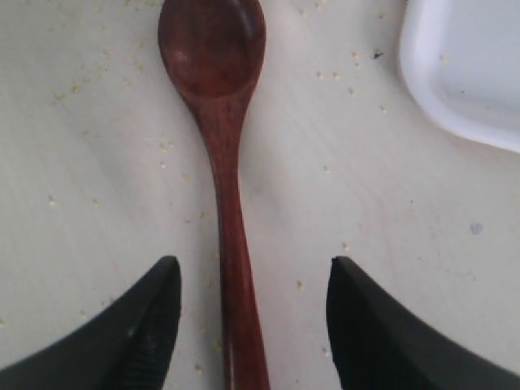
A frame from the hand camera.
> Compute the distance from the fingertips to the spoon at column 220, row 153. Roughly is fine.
5 centimeters
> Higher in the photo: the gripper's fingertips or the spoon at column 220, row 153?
the spoon at column 220, row 153
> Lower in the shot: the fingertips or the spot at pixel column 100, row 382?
the spot at pixel column 100, row 382
